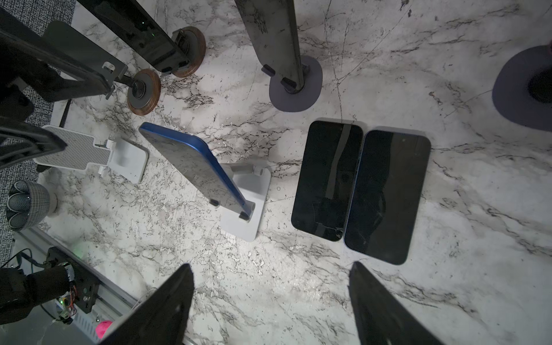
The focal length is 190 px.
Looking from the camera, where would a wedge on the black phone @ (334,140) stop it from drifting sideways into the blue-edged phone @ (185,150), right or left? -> left
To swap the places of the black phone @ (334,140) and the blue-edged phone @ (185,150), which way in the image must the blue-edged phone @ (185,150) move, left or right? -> right
